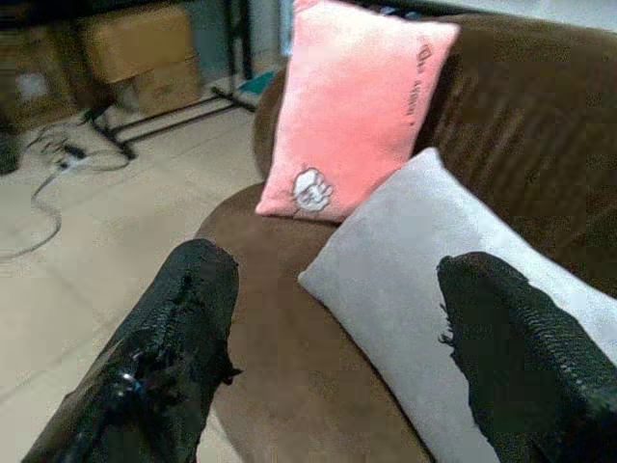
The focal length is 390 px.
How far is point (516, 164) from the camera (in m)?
0.633
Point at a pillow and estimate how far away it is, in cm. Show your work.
Location: (362, 71)
Edges: (283, 104), (418, 130)
Apparent span = √((418 - 283)² + (130 - 104)²) = 137 px
Actual span ≈ 23.9 cm
Depth = focal length · actual span / apparent span = 390 · 23.9 / 137 = 68.0 cm
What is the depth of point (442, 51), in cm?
64.8
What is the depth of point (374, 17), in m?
0.636
